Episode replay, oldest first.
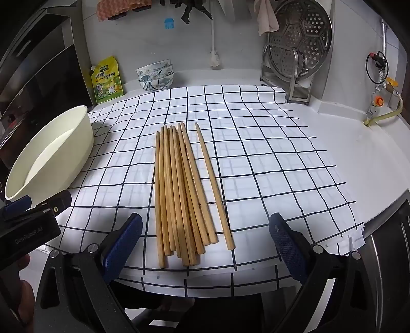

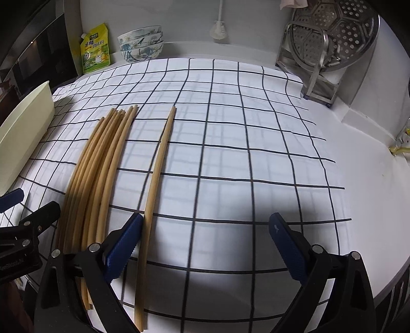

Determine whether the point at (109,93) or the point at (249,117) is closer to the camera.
point at (249,117)
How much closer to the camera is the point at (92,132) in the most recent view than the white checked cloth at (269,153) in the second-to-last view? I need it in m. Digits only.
0.070
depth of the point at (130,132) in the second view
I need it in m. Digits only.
0.167
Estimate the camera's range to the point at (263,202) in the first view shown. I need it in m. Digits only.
0.182
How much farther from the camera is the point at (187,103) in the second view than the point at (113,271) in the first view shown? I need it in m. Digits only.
0.140
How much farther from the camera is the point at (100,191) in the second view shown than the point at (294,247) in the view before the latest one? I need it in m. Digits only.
0.051
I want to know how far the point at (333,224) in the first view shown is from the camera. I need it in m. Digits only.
0.146
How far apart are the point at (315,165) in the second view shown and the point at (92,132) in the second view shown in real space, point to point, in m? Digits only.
0.284
